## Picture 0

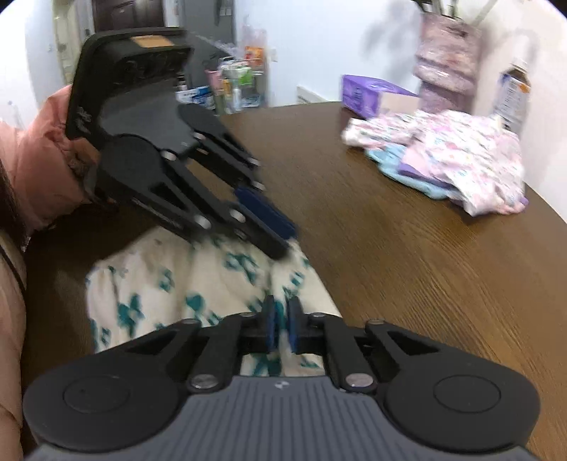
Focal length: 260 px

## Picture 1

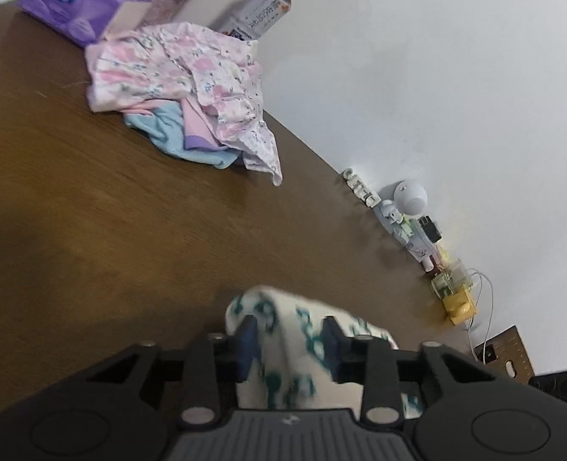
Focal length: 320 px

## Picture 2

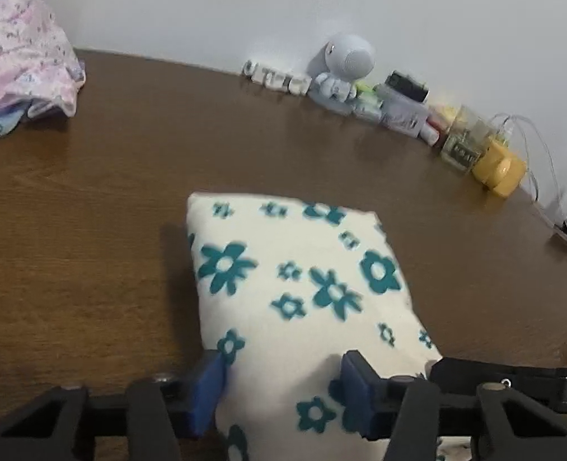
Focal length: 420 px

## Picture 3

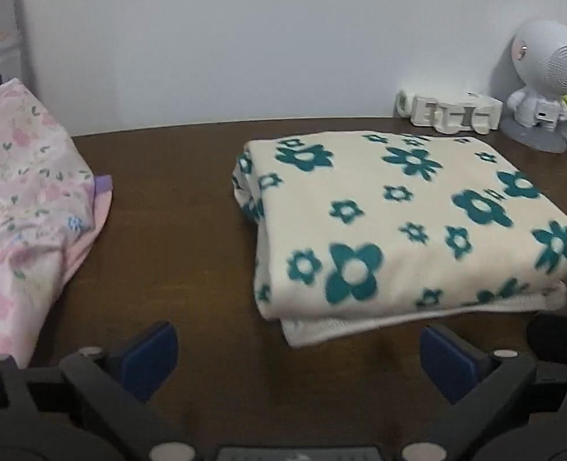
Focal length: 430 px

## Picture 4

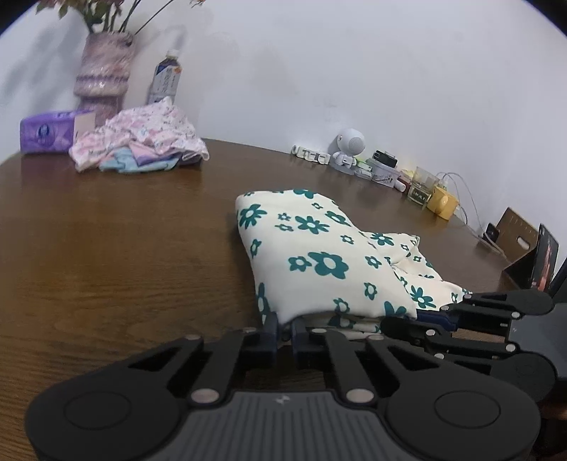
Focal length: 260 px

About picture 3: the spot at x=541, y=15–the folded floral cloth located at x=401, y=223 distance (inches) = 15
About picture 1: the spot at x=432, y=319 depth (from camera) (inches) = 24
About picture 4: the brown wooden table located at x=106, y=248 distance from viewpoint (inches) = 8
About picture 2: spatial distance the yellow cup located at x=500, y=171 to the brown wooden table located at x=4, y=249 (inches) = 30
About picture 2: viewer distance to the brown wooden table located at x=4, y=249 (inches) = 8
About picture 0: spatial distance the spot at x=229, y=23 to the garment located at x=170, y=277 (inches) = 113
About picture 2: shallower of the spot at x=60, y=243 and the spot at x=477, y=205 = spot at x=60, y=243
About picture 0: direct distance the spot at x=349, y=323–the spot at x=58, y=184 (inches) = 11
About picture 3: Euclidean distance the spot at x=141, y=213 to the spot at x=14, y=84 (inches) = 6
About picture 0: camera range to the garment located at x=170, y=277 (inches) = 6
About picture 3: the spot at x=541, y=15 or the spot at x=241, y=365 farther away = spot at x=541, y=15
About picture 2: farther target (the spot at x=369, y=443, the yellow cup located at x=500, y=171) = yellow cup located at x=500, y=171
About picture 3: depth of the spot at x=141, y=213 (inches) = 11
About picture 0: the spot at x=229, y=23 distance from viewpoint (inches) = 78
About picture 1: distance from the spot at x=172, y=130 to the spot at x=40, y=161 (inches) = 5
